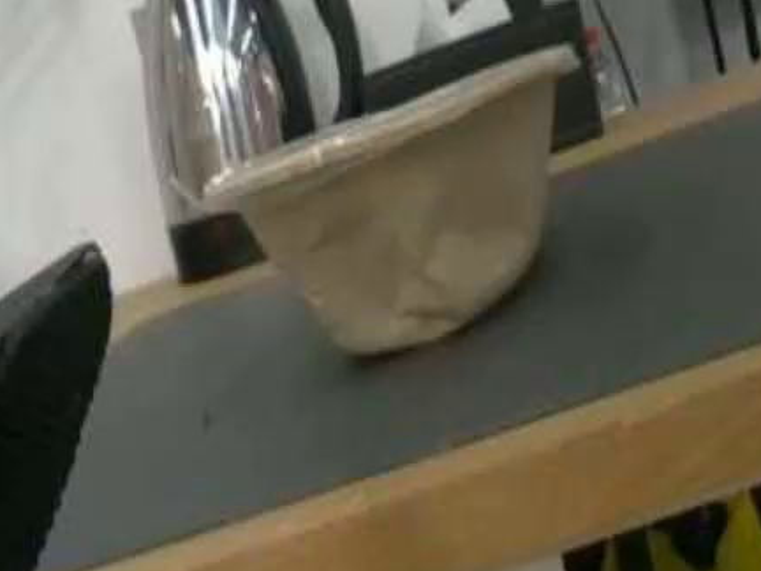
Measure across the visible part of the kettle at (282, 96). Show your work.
Actual size ≈ 19.9 cm
Edges: (148, 112), (362, 87)
Size in pixels = √((362 - 148)² + (112 - 87)²) = 215 px
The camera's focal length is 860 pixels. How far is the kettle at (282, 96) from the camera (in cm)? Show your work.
Depth = focal length × actual size / size in pixels = 860 × 19.9 / 215 = 79.6 cm
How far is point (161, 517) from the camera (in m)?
0.29
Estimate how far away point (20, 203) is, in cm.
93.6
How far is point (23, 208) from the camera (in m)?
0.94
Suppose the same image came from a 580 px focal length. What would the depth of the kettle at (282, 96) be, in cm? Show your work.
Depth = focal length × actual size / size in pixels = 580 × 19.9 / 215 = 53.7 cm
